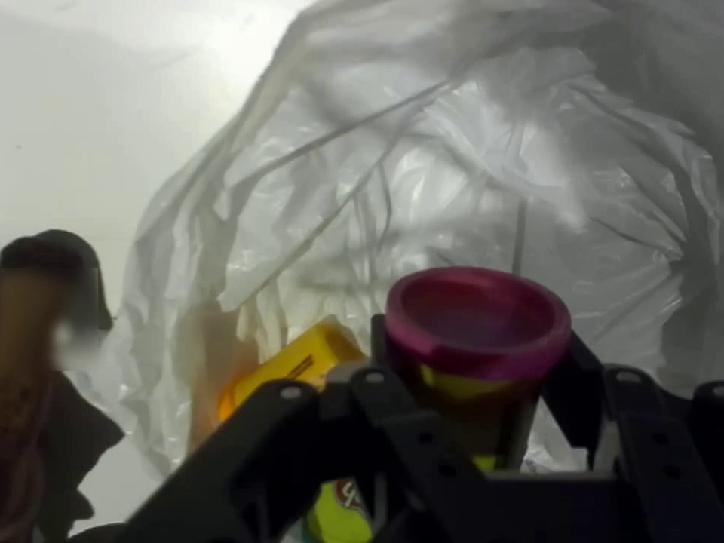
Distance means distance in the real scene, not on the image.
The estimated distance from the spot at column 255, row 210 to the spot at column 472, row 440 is 0.119 m.
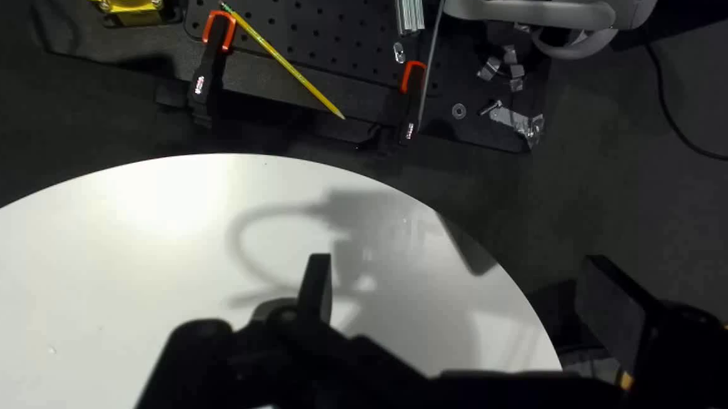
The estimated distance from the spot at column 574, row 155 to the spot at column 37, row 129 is 1.599 m.
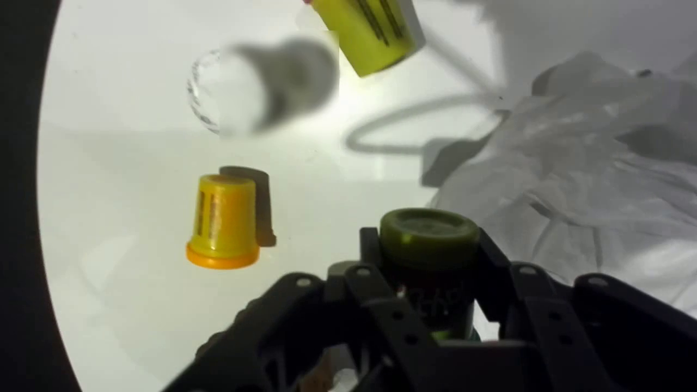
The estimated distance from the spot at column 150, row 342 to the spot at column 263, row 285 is 0.135 m.
